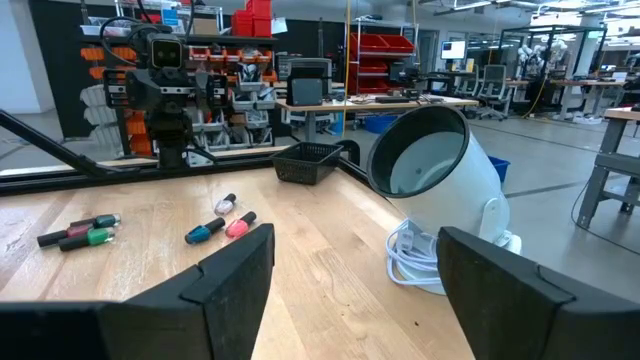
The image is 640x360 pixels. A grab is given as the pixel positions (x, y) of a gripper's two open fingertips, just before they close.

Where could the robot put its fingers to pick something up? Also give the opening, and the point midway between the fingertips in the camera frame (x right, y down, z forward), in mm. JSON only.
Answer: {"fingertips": [[225, 241], [259, 215]], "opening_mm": 88, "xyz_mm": [-115, 66, 482]}

